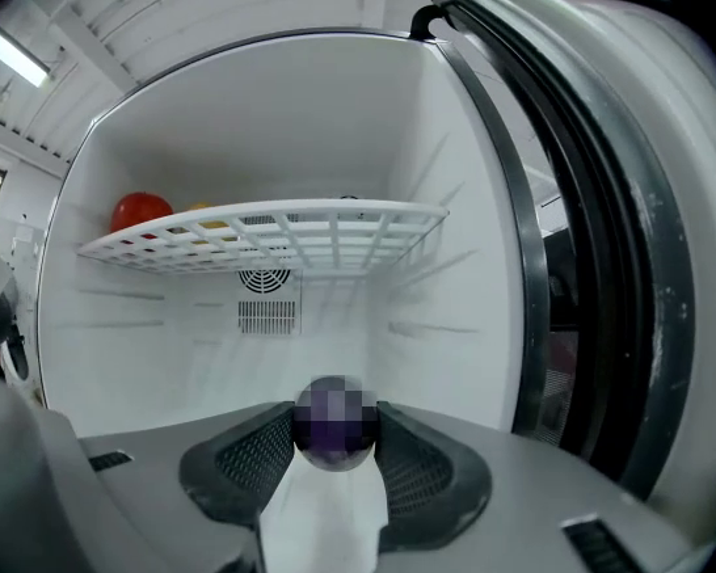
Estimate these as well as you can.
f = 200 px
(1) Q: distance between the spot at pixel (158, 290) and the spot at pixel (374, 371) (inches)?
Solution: 13.6 inches.
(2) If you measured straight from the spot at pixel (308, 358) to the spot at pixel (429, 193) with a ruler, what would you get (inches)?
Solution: 9.4 inches.
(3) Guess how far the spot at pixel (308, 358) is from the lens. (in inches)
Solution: 10.1 inches.
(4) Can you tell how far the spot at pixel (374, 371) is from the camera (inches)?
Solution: 9.9 inches.
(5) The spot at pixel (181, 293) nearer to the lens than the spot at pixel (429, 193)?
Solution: No.
